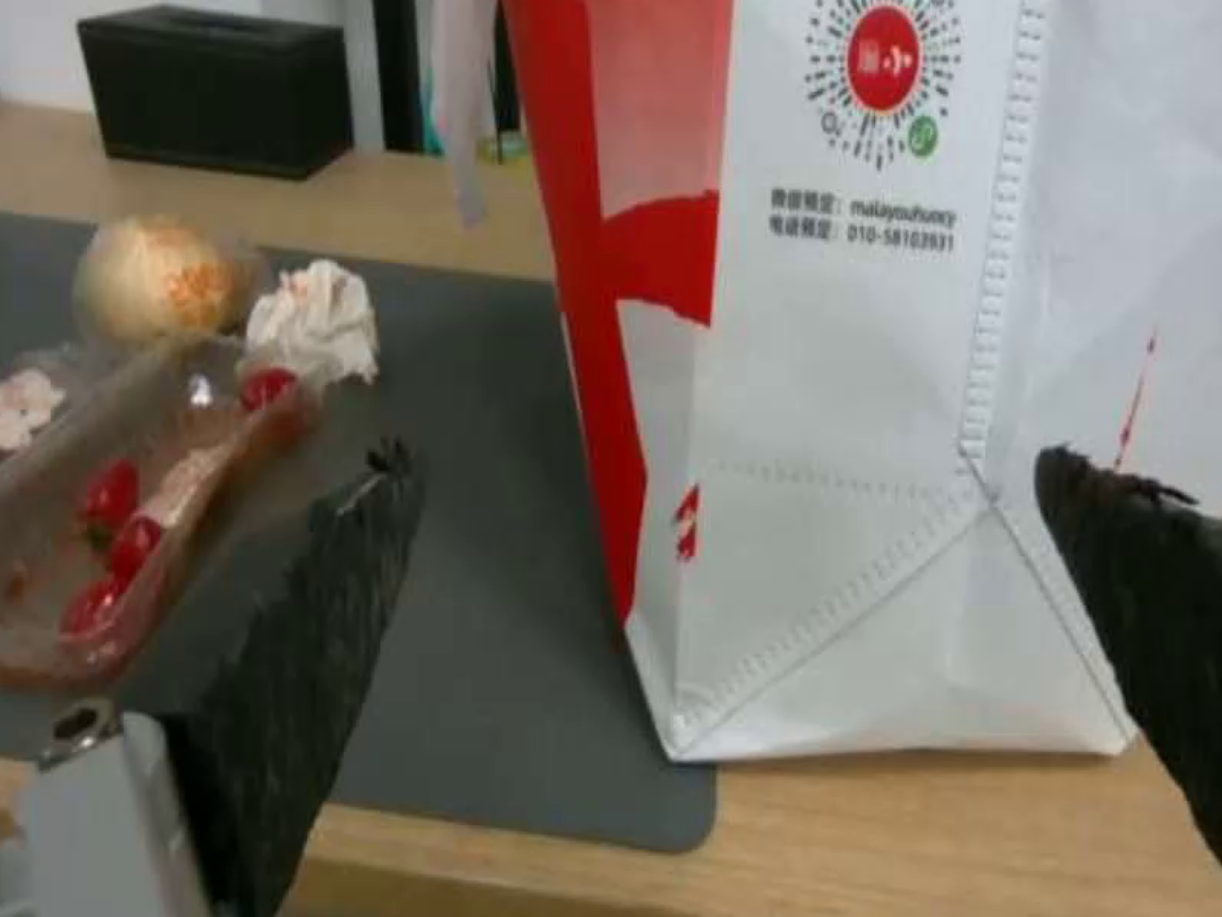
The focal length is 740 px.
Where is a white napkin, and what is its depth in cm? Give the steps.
Position in the image: (313, 327)
Edge pixels: (305, 267), (316, 384)
Size in the image = √((316 − 305)² + (384 − 267)²) = 118 px
Physical size ≈ 7.7 cm
Depth = focal length × physical size ÷ size in the image = 740 × 7.7 ÷ 118 = 48.3 cm
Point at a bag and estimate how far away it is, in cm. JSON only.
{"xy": [926, 200], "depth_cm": 22.4}
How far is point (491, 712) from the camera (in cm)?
30.8
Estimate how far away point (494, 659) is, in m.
0.331
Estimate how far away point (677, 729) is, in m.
0.286
